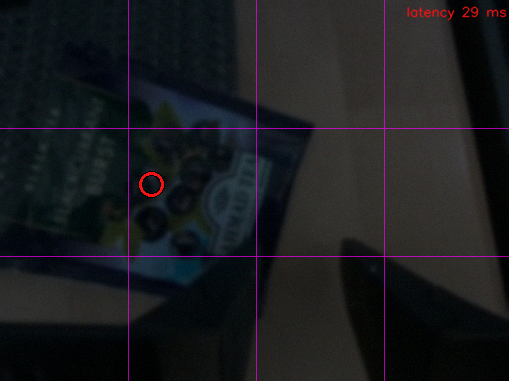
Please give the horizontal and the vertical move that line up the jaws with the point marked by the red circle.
Move the gripper 4.0 centimetres left and 2.4 centimetres up.
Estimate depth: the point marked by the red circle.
Approximately 9.9 centimetres.
